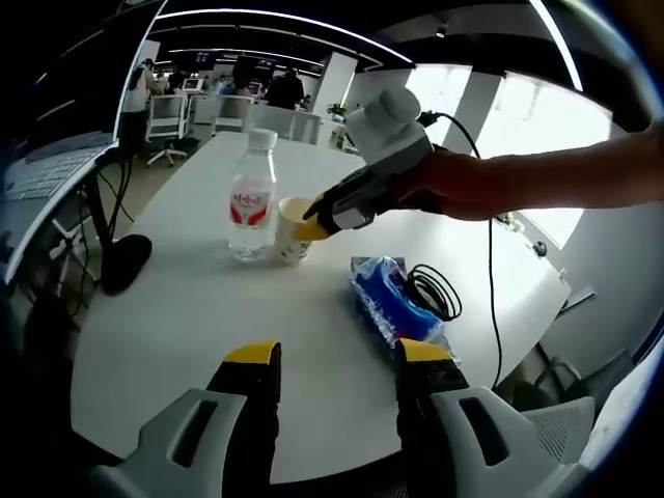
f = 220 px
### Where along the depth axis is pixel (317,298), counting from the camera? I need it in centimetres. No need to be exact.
28 centimetres.

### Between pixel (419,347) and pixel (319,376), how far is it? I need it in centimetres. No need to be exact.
15 centimetres.

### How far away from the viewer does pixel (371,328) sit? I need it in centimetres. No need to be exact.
26 centimetres.

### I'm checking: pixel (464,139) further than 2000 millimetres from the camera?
Yep.

